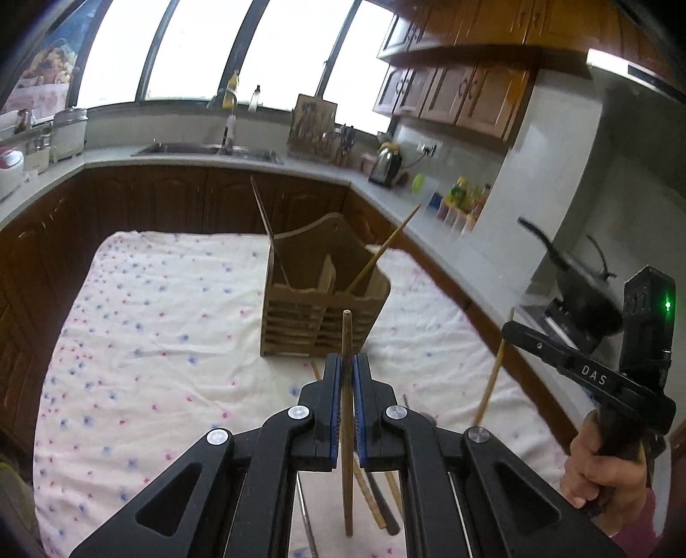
Quick one: depth of the spot at pixel (x=321, y=453)? A rough figure will do. Reply in plain English.

Roughly 7 centimeters.

Checking: how far is the kettle at pixel (x=386, y=165) from my camera right now? A rough figure will do. Reply in plain English.

It's about 135 centimeters away.

Can you estimate how far the dark pan at pixel (x=570, y=275) is from the wooden utensil holder at pixel (x=324, y=296)? A rough figure will do. Reply in plain English.

It's about 67 centimeters.

What is the Euclidean distance between the white flowered cloth at pixel (x=172, y=344) and the kettle at pixel (x=386, y=165)? A rough figure will do. Reply in plain English.

Looks like 139 centimeters.

Depth reading at the white flowered cloth at pixel (x=172, y=344)? A rough figure will do. Reply in plain English.

Estimated at 29 centimeters.

Is the camera more than 200 centimeters away from the spot at pixel (x=412, y=114)?

No.

How far is the wooden utensil holder at pixel (x=324, y=296) from me, looking through this camera? A rough figure will do. Reply in plain English.

Its depth is about 30 centimeters.

How much greater is the camera distance to the spot at pixel (x=554, y=278) than to the dark pan at pixel (x=570, y=275)? A rough figure will do. Reply in plain English.

Estimated 26 centimeters.

